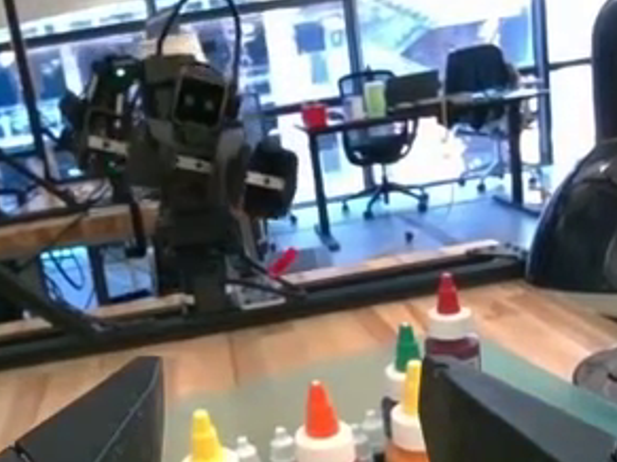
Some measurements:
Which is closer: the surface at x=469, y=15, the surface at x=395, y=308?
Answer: The surface at x=395, y=308.
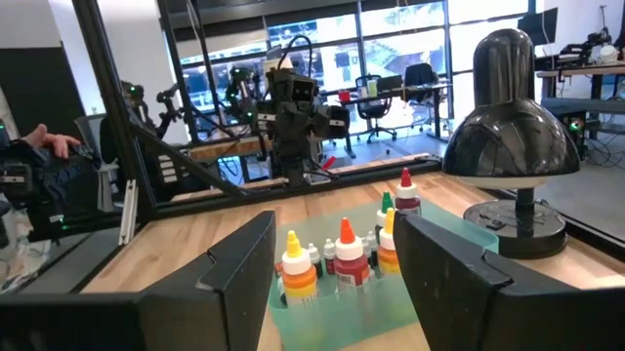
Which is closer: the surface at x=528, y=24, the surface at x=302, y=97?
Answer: The surface at x=302, y=97.
